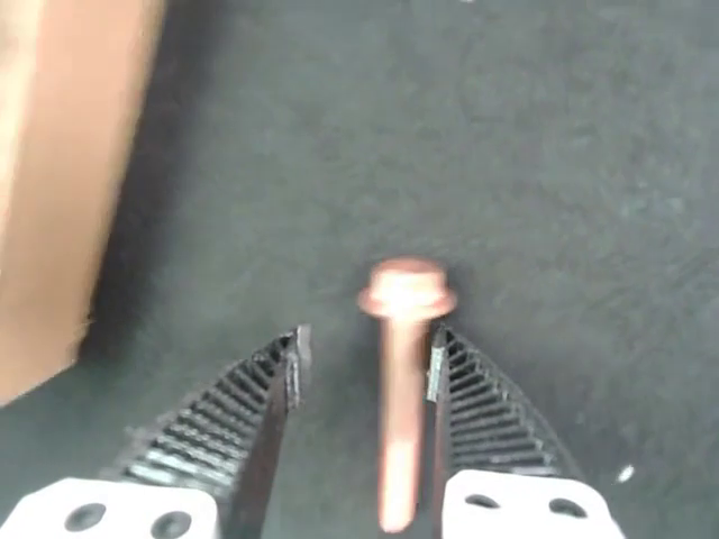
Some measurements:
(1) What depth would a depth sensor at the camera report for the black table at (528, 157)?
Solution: 5.1 in
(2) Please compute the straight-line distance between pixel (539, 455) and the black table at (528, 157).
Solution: 3.0 in
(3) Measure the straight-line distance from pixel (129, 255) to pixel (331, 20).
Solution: 3.6 in
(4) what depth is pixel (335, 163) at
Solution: 5.5 in
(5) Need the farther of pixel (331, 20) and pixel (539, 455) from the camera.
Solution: pixel (331, 20)
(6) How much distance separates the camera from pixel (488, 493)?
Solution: 3.0 in
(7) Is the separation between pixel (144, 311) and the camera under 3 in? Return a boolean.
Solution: false
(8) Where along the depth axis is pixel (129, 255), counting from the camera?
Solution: 6.2 in
